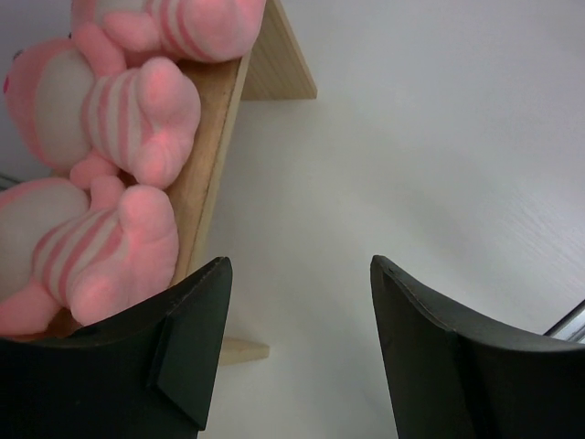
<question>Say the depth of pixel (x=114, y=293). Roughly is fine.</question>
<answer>Depth: 21 cm.</answer>
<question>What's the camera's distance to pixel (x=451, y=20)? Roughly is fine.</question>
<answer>Pixel (x=451, y=20) sits about 52 cm away.</answer>
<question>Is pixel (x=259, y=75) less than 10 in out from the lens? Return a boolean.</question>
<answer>false</answer>
